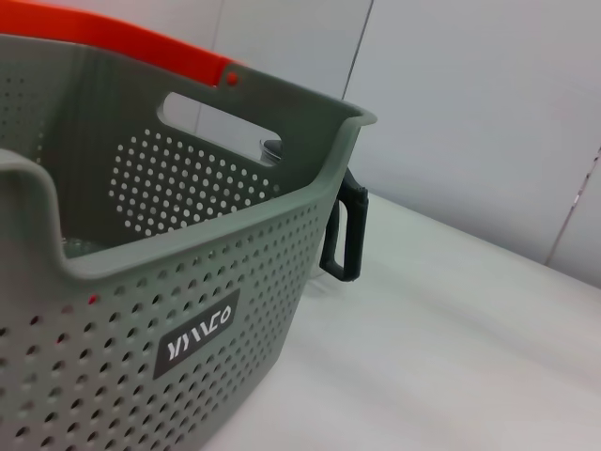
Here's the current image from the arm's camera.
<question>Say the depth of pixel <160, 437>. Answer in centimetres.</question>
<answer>25.4 centimetres</answer>
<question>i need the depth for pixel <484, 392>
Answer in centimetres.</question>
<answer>47.5 centimetres</answer>
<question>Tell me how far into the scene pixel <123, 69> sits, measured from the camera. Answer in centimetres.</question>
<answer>44.8 centimetres</answer>
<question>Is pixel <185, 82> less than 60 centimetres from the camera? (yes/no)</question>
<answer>yes</answer>
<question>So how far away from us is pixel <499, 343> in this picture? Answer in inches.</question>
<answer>22.5 inches</answer>
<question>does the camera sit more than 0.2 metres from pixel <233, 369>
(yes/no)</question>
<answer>yes</answer>
